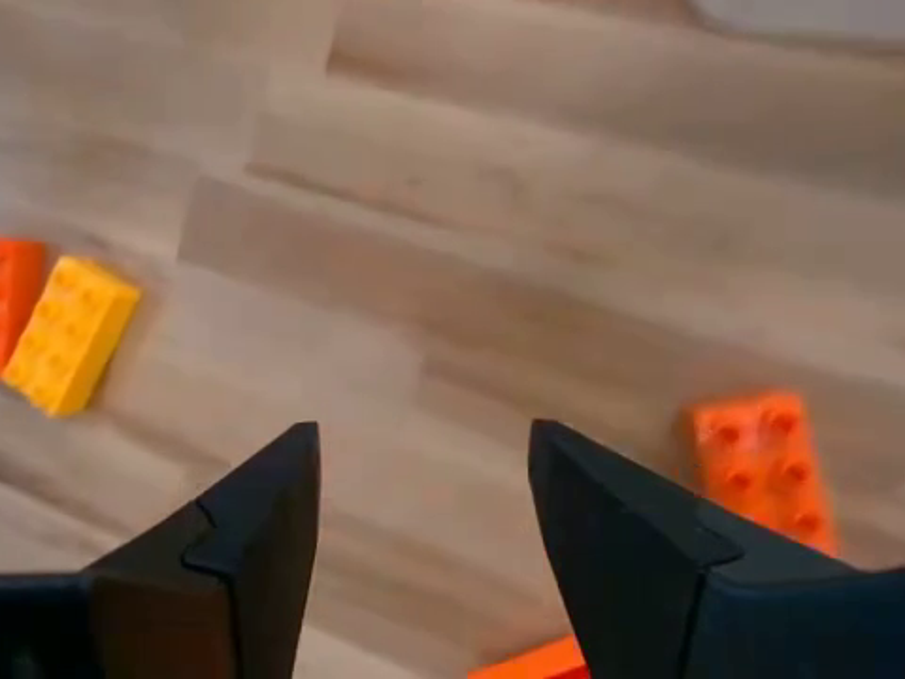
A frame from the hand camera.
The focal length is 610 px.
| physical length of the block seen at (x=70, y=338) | 3 inches |
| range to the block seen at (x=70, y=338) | 10 inches |
